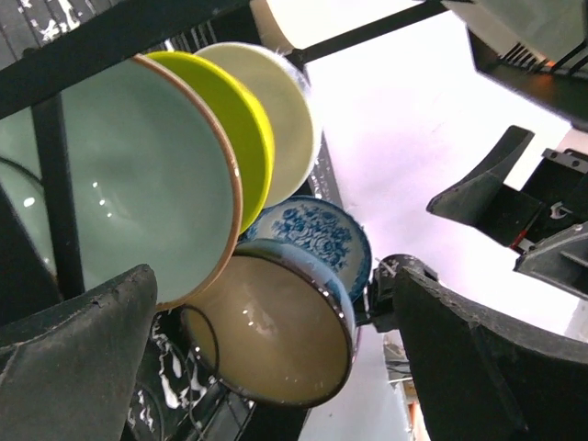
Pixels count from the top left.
**Is the spot at pixel x=13, y=315 nearer to the camera than the spot at pixel x=335, y=320, or the other way round?**
The spot at pixel x=13, y=315

**Is the spot at pixel x=356, y=80 nearer to the camera than the spot at pixel x=58, y=255, or the other way round?**
The spot at pixel x=58, y=255

**Is the spot at pixel x=94, y=105 nearer to the camera than the spot at pixel x=394, y=23, or the other way round?**
The spot at pixel x=94, y=105

**Give me the range from the camera to the spot at pixel x=540, y=275.**
Approx. 28.8cm

**Could you tell me how far apart the spot at pixel x=13, y=315 and the spot at pixel x=394, y=23 really are?**
Approx. 31.2cm

**Measure the spot at pixel x=540, y=275 to the spot at pixel x=335, y=320, straight line.**
Approx. 16.2cm

